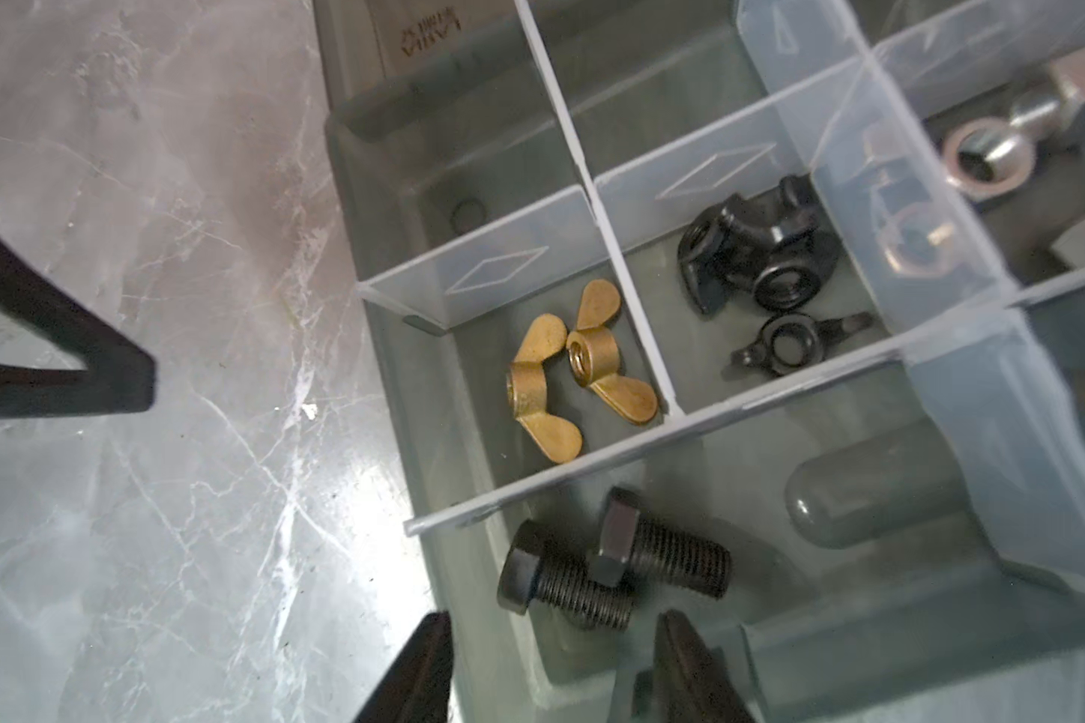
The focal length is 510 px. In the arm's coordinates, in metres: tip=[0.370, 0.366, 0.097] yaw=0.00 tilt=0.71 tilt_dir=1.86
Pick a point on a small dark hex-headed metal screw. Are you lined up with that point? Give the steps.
Small dark hex-headed metal screw: at (541, 574)
Where the gripper would land if lowered straight down: (594, 573)
Offset right in the image ~ -0.016 m
Offset up in the image ~ -0.001 m
Image right, in the arm's axes = (cos(yaw), sin(yaw)) = (cos(0.00), sin(0.00)) = (1.000, 0.000)
Image up, in the arm's axes = (-sin(yaw), cos(yaw)) = (0.000, 1.000)
Move = offset right * image right + offset up * image up = -0.016 * (1.000, 0.000) + (-0.001) * (0.000, 1.000) = (-0.016, -0.001) m
Target = tip + move = (0.370, 0.366) + (-0.016, -0.001) = (0.354, 0.365) m
Length of the move = sqrt((-0.016)**2 + (-0.001)**2) = 0.016 m
Lined up (within 0.02 m)? 0.016 < 0.02, so yes
